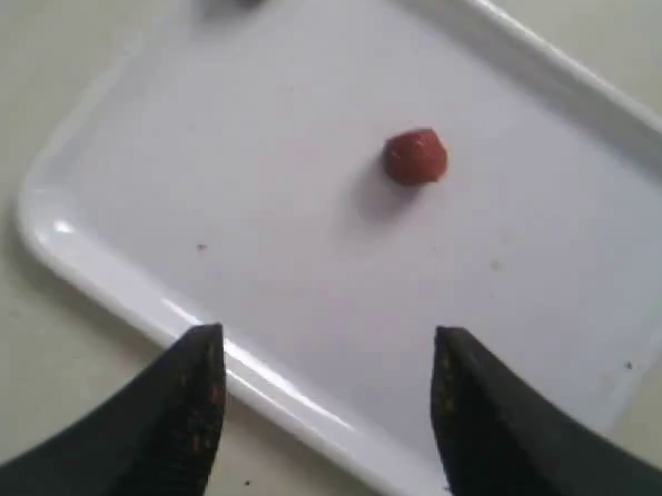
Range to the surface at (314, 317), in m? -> 0.234 metres
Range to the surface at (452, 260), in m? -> 0.236 metres
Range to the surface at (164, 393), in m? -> 0.087 metres
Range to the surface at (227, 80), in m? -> 0.233 metres
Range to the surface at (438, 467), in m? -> 0.236 metres
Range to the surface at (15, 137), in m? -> 0.231 metres
